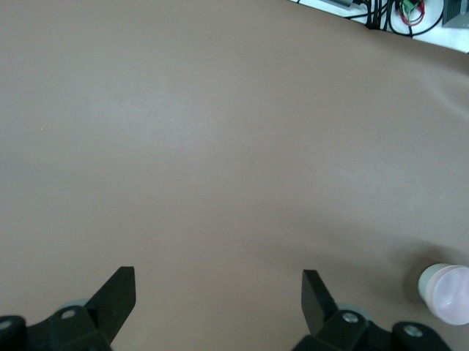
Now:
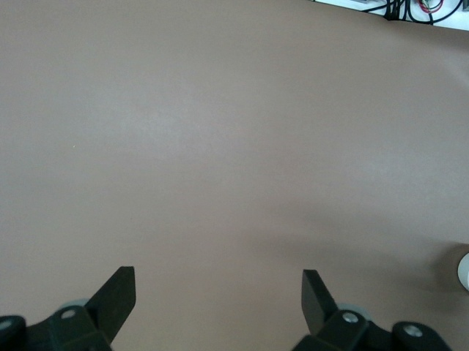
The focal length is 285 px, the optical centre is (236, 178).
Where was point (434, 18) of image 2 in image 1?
[413, 31]
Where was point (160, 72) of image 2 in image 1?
[138, 61]
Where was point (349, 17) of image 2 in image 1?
[332, 22]
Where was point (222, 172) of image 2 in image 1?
[193, 167]
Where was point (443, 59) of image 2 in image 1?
[420, 73]
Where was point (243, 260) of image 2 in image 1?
[207, 257]
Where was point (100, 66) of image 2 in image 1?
[77, 49]
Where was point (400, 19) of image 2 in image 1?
[381, 29]
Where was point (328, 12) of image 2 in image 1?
[312, 15]
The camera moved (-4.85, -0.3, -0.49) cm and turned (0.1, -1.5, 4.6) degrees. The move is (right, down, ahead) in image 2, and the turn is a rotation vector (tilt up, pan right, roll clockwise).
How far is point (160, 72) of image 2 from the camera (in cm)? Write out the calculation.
In image 1: (138, 61)
Lens distortion: small
Corrected for the turn = (138, 61) rotated by (-0.1, 1.5, -4.6) degrees = (137, 70)
Parallax in x = 137 - 160 = -23 px
Pixels from centre = 137 - 236 = -99 px
Depth = (focal length * move right - pixels from centre * move ahead) / parallax = (285 * (-4.85) - (-99) * (-0.49)) / (-23) = (-1382.25 - 48.51) / (-23) = -1430.76 / (-23) = 62.2 cm
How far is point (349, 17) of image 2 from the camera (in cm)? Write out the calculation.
In image 1: (332, 22)
Lens distortion: small
Corrected for the turn = (332, 22) rotated by (-0.1, 1.5, -4.6) degrees = (327, 14)
Parallax in x = 327 - 349 = -22 px
Pixels from centre = 327 - 236 = 91 px
Depth = (focal length * move right - pixels from centre * move ahead) / parallax = (285 * (-4.85) - 91 * (-0.49)) / (-22) = (-1382.25 - (-44.59)) / (-22) = -1337.66 / (-22) = 60.8 cm
